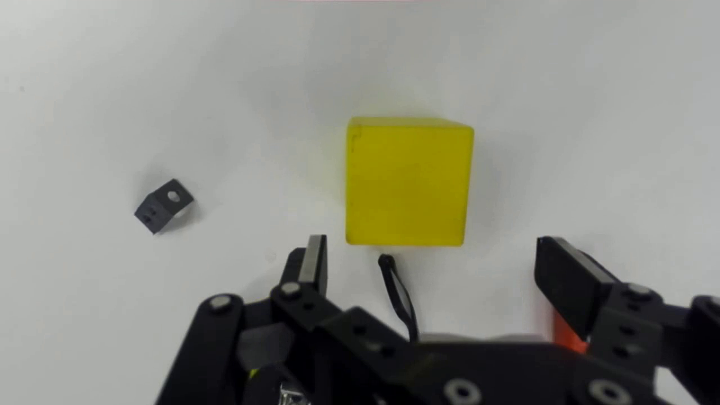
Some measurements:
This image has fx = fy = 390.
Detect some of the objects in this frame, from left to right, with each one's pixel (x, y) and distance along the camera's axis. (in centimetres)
- black plastic bracket: [160, 206]; 19.4 cm
- yellow cube: [408, 179]; 15.3 cm

